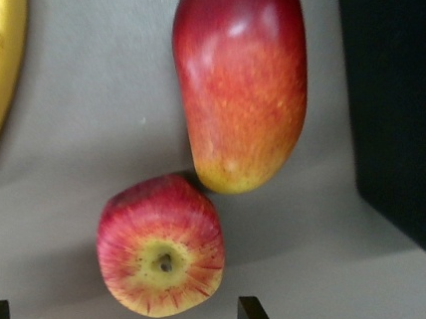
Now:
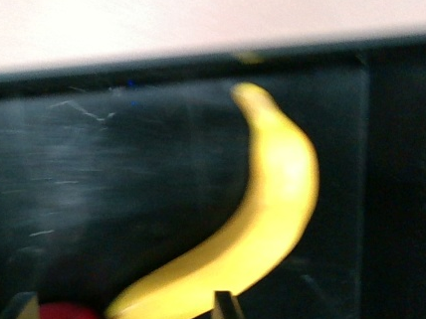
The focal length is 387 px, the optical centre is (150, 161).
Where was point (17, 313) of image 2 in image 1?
on the gripper
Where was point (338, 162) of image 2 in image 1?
out of view
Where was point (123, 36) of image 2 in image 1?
out of view
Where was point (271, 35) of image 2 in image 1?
out of view
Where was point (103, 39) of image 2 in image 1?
out of view
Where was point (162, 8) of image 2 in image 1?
out of view
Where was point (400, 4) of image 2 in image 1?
out of view
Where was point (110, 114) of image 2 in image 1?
out of view
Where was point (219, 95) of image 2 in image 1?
out of view
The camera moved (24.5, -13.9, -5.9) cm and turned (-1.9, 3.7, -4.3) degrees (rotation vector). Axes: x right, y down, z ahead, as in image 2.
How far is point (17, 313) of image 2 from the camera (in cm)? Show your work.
Same point in image 1: it moves with the camera, so can't triangulate
Estimated depth ≈ 13.5 cm
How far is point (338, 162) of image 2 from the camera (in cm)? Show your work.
Same point in image 1: out of view, so can't triangulate
Estimated depth ≈ 26.5 cm
